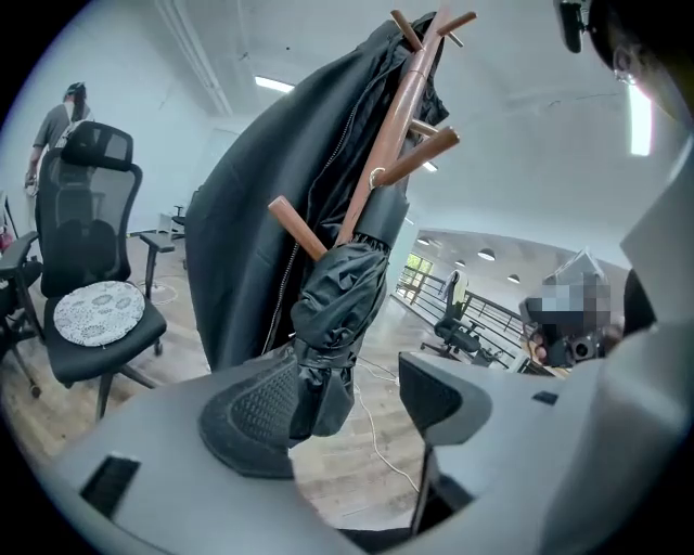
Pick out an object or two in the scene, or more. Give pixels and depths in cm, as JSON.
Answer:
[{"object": "umbrella", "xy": [332, 324], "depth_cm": 10.6}]

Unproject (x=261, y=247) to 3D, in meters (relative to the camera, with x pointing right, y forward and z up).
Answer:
(-0.111, 0.196, 0.038)

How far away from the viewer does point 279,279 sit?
21.1 centimetres

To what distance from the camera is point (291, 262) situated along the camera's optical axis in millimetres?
212

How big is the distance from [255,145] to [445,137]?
0.715 ft

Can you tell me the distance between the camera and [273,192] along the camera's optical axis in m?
0.18

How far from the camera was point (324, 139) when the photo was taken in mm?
173

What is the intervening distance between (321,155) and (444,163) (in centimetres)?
403.8

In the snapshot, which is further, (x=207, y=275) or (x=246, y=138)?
(x=207, y=275)

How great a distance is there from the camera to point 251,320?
8.32 inches

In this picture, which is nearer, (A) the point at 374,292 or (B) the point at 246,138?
(A) the point at 374,292

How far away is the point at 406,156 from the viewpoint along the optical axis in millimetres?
129

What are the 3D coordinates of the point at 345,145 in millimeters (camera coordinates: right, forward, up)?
(-4, 189, 180)

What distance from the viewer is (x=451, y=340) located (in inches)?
71.82

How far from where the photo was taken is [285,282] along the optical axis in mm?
216

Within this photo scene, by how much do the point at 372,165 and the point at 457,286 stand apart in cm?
229.5

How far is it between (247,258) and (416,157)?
0.741ft

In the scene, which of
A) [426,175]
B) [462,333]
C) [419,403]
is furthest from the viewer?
[426,175]
